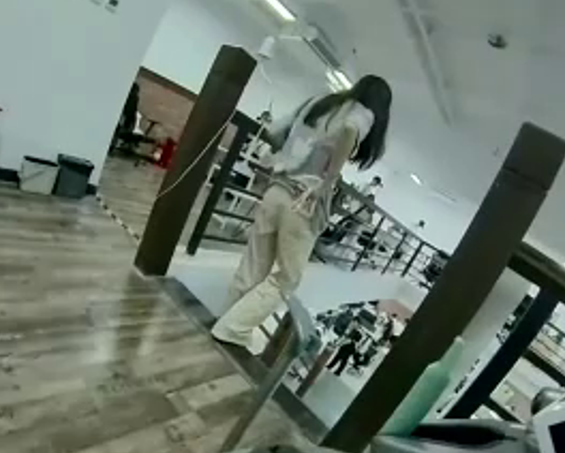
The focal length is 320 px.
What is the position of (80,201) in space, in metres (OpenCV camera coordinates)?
(-1.552, -0.240, 2.279)

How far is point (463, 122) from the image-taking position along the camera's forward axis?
5485 mm

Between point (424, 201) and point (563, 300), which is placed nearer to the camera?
point (563, 300)

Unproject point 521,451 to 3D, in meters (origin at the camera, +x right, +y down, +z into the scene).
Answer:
(0.141, 0.122, 0.134)

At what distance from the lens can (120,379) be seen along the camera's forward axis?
0.928m

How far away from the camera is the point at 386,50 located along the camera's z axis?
482.5 cm

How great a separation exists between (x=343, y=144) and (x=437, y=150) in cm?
515.0

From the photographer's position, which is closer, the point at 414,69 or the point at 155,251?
the point at 155,251

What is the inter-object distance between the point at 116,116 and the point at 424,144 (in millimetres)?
5160

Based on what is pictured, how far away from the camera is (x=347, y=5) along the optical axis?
4.178 metres

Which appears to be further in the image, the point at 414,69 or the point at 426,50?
the point at 414,69

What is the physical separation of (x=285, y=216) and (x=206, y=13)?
4.676 m

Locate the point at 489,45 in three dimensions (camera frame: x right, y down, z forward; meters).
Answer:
(2.515, -2.323, 3.531)

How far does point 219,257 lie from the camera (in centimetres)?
224.2

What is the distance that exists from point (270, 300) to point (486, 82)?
4.766 metres

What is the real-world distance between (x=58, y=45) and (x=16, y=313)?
6.291 ft

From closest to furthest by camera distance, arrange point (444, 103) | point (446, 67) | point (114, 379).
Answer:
1. point (114, 379)
2. point (446, 67)
3. point (444, 103)

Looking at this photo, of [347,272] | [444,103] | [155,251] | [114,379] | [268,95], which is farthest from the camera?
[268,95]

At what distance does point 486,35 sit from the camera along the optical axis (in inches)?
133.00

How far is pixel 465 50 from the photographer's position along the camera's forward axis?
389.6 cm

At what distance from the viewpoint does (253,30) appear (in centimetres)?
530.4

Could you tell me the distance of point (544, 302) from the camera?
725 millimetres

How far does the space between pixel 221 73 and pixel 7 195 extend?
63.54 inches
